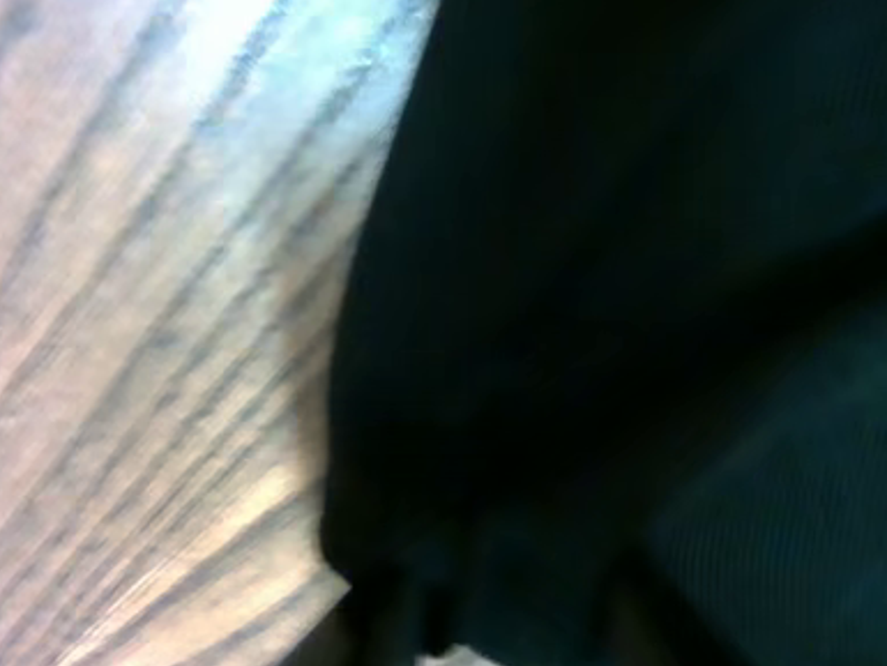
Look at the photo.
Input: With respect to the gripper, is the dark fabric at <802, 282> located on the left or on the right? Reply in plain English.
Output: right
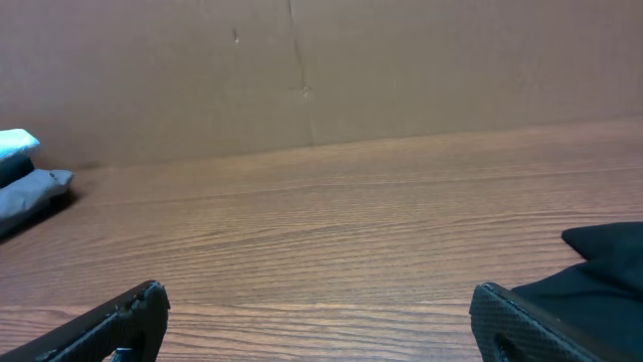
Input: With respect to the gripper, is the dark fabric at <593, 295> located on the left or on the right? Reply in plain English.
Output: right
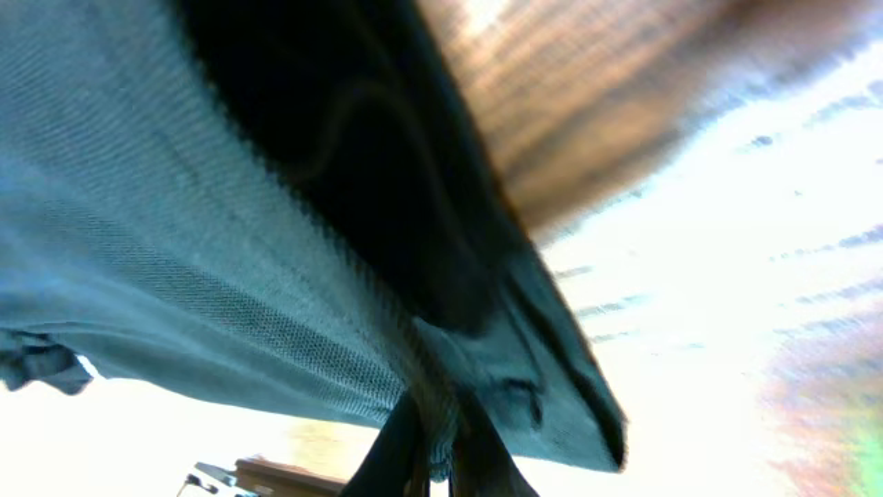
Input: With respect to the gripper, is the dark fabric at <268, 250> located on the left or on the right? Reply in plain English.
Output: left
